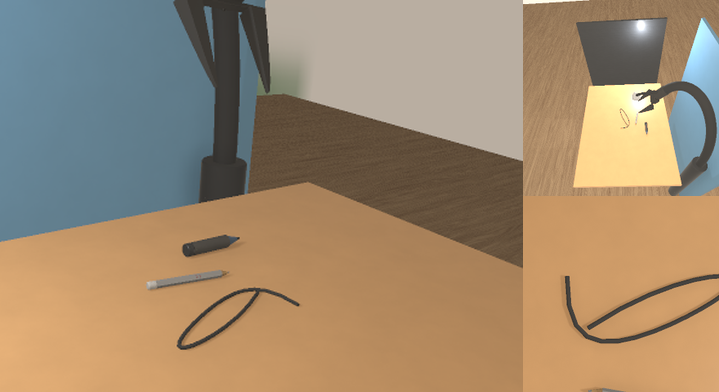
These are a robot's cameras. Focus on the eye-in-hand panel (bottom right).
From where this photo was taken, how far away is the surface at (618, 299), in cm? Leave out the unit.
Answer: 37.2
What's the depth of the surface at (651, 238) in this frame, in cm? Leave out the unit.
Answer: 39.3
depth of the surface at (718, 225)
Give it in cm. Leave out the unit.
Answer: 41.0
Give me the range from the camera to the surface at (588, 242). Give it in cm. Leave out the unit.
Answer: 38.1
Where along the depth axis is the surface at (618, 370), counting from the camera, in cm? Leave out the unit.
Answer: 35.7
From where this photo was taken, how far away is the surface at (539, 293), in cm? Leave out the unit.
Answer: 36.0
